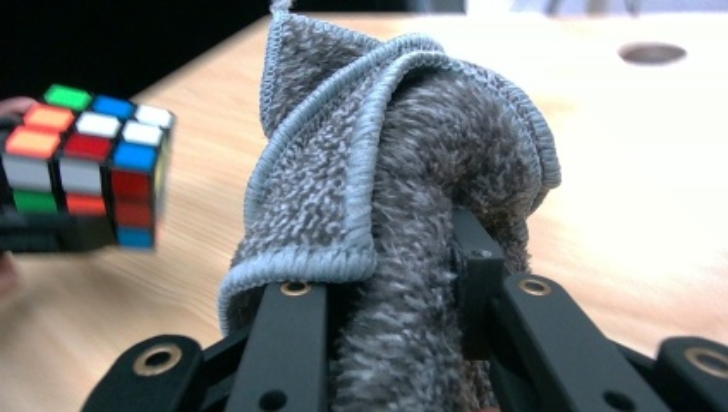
Q: Depth reading at the surface at x=454, y=206?
a. 9.3 cm b. 13.6 cm
A: a. 9.3 cm
Q: Where along the depth axis is the surface at x=625, y=224, counting from the camera?
a. 14.2 cm b. 21.3 cm
A: b. 21.3 cm
Q: does the surface at x=323, y=162 sit closer to the lens than the surface at x=225, y=124 does
a. No b. Yes
A: b. Yes
Q: What is the range offset of the surface at x=225, y=272 behind the surface at x=491, y=254?
a. 27.7 cm b. 11.8 cm c. 18.1 cm d. 42.6 cm
A: c. 18.1 cm
